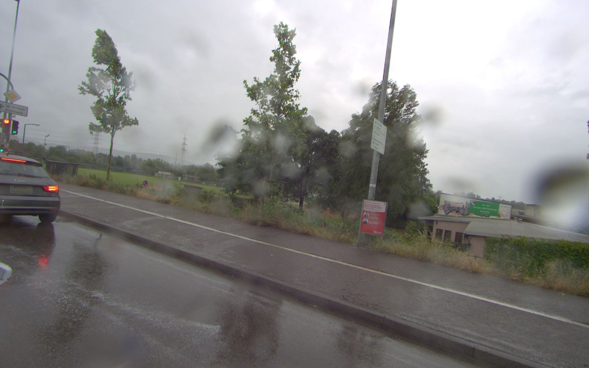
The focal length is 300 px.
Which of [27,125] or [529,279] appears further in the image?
[27,125]

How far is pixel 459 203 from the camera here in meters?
50.6

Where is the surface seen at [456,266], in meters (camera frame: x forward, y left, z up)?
(7.27, -3.85, -1.71)

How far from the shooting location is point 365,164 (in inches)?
1302

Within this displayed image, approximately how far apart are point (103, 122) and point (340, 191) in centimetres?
2528

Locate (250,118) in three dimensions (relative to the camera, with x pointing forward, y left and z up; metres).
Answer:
(10.44, 1.56, 2.44)

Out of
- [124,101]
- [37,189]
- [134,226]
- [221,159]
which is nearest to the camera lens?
[37,189]

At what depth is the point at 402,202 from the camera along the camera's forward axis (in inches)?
1458

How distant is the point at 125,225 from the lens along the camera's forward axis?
743cm

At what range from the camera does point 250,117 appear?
1045 centimetres

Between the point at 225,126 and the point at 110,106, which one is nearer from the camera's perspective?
the point at 110,106

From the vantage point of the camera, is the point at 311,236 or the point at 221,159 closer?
the point at 311,236

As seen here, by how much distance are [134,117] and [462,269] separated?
17.3 m

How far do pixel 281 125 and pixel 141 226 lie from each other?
612 centimetres

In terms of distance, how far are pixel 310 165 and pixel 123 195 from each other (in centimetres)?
3118

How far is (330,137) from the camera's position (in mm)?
39997

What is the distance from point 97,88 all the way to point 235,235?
48.2ft

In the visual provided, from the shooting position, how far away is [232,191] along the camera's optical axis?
45.7m

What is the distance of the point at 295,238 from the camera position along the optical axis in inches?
328

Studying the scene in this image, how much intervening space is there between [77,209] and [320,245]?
7146 mm

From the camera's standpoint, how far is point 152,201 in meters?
12.8

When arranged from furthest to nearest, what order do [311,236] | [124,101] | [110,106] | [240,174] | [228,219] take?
1. [240,174]
2. [124,101]
3. [110,106]
4. [228,219]
5. [311,236]

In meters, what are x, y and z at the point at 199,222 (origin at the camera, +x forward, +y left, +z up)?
(9.08, 2.89, -0.86)
